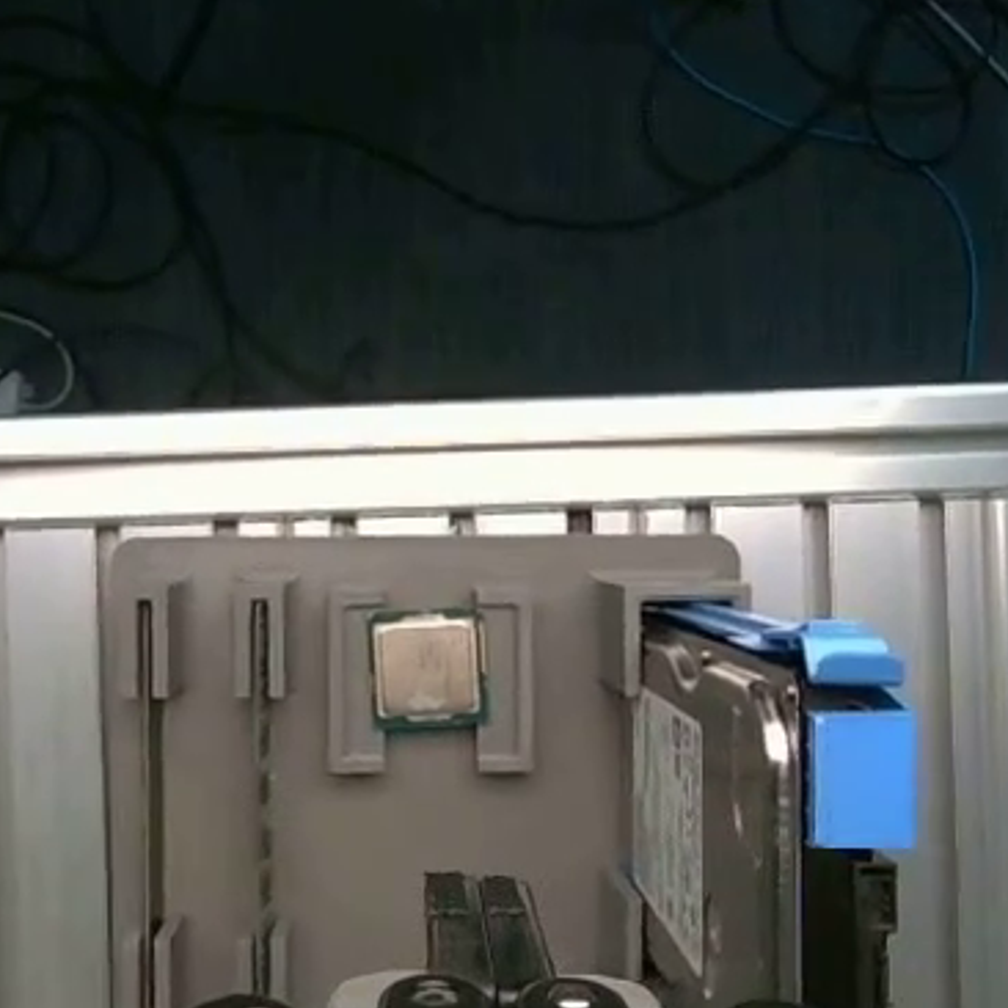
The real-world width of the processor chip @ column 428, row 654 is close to 3.5 cm.
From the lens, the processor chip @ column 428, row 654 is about 34.8 cm away.
